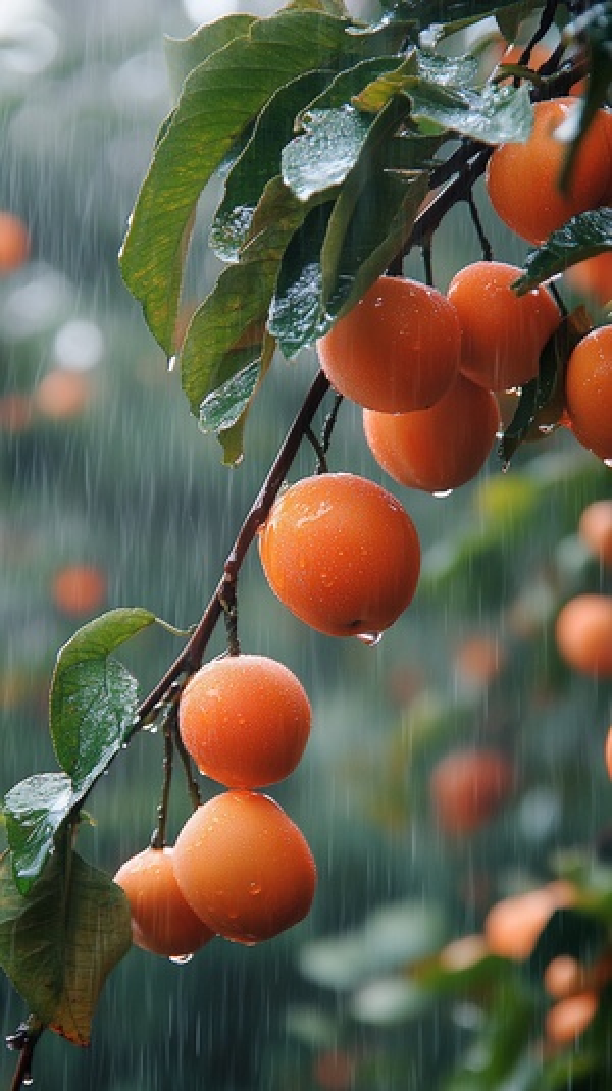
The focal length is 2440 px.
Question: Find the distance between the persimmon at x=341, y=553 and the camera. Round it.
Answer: 0.92 metres

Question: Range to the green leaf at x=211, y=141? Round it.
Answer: 0.90 metres

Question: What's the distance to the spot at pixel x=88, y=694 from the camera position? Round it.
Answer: 0.94 metres

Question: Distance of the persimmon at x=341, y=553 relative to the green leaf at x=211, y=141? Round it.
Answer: 0.16 metres

